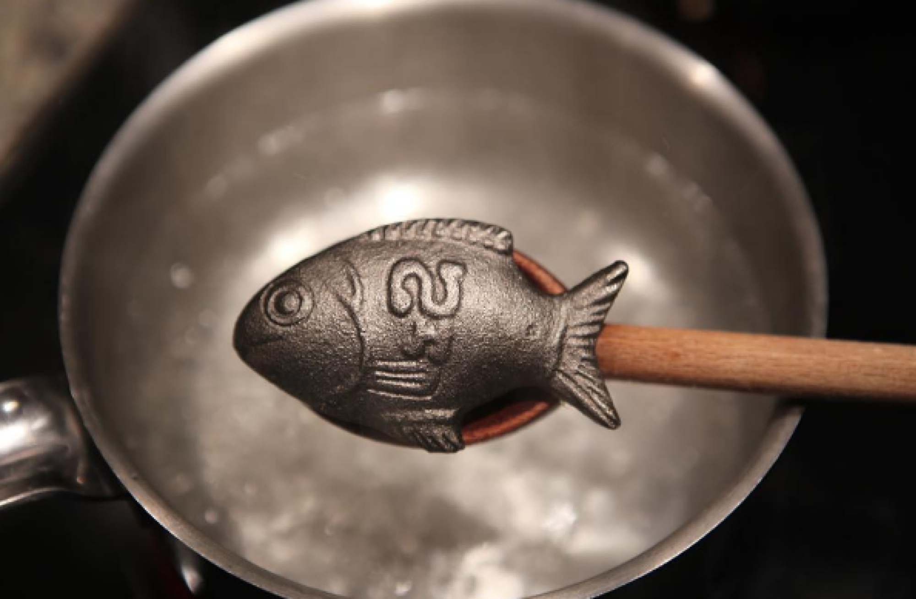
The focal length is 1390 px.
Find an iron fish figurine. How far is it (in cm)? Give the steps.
Location: (426, 331)
Endpoints: (236, 329), (596, 334)
Size in pixels = sqrt((596 - 236)**2 + (334 - 329)**2) = 360 px
Real size ~ 7.0 cm
Distance from the camera = focal length * real size / size in pixels = 1390 * 7.0 / 360 = 27.0 cm
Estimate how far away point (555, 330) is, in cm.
27.0
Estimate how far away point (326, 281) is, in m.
0.271
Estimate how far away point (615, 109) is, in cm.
36.0
